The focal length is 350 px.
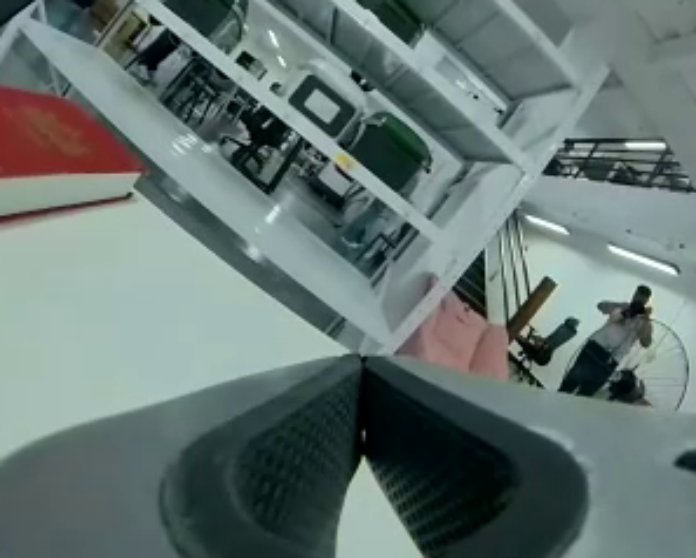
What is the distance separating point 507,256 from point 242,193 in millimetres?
4621

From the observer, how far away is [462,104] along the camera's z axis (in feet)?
3.49

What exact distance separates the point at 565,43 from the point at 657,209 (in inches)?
115.12

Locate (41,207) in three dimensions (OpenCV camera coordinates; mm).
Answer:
(-293, -51, 272)

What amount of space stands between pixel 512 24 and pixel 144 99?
5.330ft

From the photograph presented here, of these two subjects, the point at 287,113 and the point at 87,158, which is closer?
the point at 87,158

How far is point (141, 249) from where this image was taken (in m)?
0.38

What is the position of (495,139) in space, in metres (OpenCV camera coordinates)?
(0.529, -0.475, 1.121)

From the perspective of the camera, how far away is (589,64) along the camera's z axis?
1448 mm

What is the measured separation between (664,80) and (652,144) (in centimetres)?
286.6

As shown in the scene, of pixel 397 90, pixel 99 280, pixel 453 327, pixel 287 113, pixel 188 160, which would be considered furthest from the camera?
pixel 453 327

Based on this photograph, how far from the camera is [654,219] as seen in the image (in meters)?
3.43

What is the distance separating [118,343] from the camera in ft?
0.86

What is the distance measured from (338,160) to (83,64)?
111.9 centimetres

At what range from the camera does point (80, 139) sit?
33.4 cm

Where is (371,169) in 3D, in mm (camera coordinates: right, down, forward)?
(87, -398, 1253)

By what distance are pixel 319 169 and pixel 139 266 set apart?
19.979ft

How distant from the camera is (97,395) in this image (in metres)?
0.21

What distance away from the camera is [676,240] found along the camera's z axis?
11.013 ft

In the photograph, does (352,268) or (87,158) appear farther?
(352,268)

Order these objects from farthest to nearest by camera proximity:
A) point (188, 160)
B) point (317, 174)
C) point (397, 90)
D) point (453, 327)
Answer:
point (317, 174)
point (453, 327)
point (397, 90)
point (188, 160)

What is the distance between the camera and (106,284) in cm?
29.5

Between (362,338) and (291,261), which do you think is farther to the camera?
(362,338)
